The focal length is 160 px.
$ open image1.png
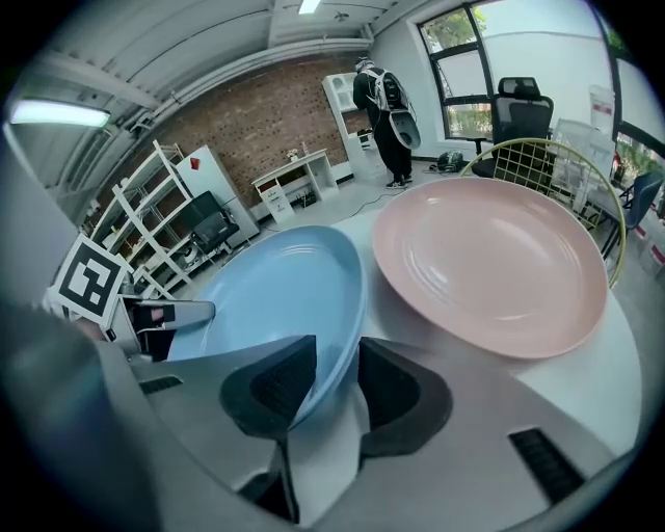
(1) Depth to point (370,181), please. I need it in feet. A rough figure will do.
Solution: Approximately 8 ft.
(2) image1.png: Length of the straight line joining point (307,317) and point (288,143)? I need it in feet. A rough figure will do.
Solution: Approximately 10 ft.
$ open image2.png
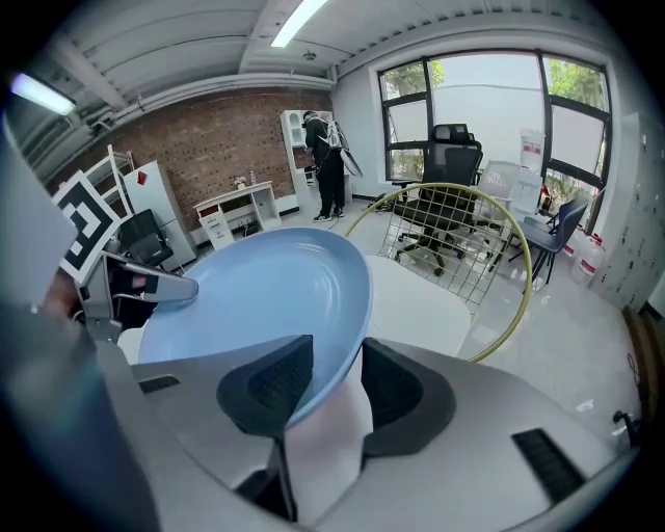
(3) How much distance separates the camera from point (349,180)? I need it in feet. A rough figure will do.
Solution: Approximately 9 ft.
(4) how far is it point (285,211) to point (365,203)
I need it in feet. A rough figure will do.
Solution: Approximately 5 ft.
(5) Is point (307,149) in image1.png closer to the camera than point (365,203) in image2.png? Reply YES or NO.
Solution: YES.
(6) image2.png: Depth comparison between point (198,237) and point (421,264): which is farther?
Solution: Point (198,237).
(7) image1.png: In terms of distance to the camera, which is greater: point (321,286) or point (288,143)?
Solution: Point (288,143).
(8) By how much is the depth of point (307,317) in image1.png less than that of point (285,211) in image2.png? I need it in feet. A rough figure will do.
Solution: 9 ft.
